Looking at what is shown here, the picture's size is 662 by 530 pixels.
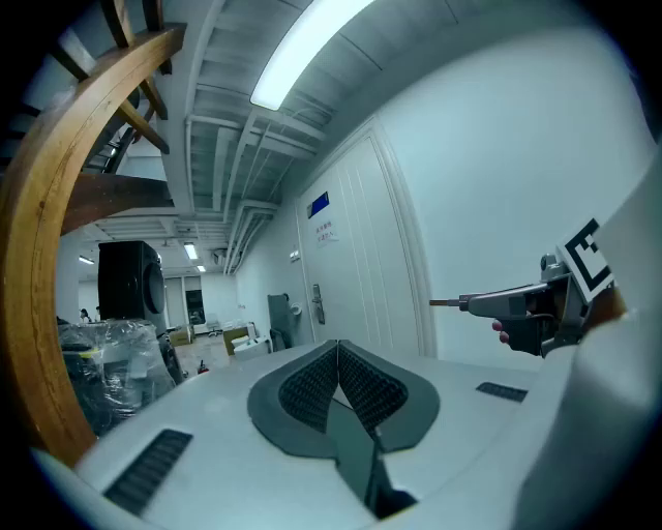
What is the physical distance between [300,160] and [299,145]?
323 millimetres

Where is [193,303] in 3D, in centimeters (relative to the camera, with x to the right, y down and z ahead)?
(-380.7, 107.3, 334.6)

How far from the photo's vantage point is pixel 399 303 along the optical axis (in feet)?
2.52

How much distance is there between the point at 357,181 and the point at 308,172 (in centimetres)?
66.2

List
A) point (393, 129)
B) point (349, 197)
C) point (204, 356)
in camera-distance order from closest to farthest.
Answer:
point (393, 129) → point (349, 197) → point (204, 356)

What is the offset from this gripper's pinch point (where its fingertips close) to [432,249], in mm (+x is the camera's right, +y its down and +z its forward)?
(429, -118, 512)

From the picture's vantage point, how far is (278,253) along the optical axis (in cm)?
195.0

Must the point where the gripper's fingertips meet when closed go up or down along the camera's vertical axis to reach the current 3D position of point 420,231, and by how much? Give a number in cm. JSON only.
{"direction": "up", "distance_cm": 20.7}

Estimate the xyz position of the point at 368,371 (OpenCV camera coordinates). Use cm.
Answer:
(1.9, 5.8, 7.4)

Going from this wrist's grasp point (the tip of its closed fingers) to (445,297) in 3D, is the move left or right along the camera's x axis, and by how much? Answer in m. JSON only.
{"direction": "right", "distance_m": 0.473}

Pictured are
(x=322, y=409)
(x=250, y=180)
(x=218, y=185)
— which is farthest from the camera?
(x=250, y=180)

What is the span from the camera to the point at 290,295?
69.08 inches

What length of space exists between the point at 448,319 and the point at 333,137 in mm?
1470

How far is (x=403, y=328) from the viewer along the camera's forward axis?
2.466 feet

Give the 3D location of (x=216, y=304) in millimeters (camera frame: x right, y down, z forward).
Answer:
(-3288, 1136, 3714)

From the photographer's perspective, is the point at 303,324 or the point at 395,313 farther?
the point at 303,324

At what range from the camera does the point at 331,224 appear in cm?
113.1

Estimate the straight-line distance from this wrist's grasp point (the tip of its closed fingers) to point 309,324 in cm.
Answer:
145.3

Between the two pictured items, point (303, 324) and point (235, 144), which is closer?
point (235, 144)

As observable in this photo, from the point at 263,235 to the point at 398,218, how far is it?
227.0cm

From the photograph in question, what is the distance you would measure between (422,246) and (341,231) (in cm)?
55.2

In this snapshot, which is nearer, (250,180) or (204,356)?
(250,180)

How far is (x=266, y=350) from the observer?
262.8 centimetres

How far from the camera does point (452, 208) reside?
1.774 feet

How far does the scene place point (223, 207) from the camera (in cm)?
182.7

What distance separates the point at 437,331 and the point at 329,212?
1.02 meters

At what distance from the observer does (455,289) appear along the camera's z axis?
551 millimetres
